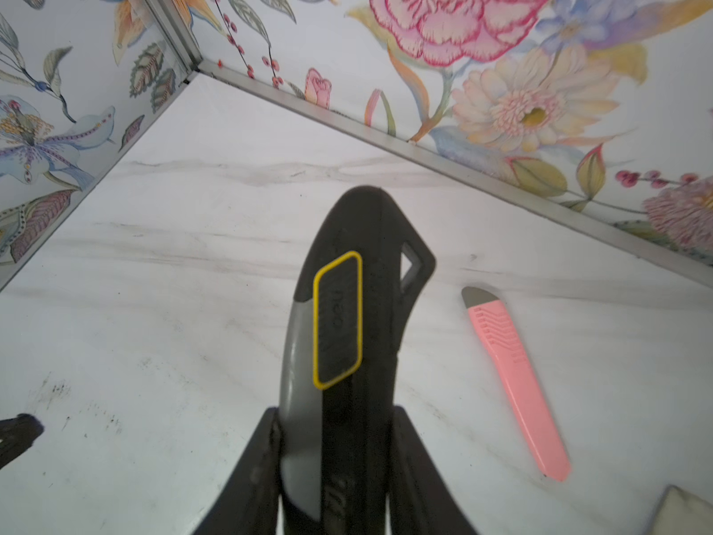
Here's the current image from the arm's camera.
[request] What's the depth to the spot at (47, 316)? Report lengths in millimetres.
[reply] 334
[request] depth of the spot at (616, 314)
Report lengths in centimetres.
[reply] 30.3
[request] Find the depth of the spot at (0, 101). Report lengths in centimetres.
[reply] 33.0
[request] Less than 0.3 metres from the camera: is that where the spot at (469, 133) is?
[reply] No
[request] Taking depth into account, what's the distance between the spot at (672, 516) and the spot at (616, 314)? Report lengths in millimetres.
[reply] 144
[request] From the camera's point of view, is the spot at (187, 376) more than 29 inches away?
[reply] No
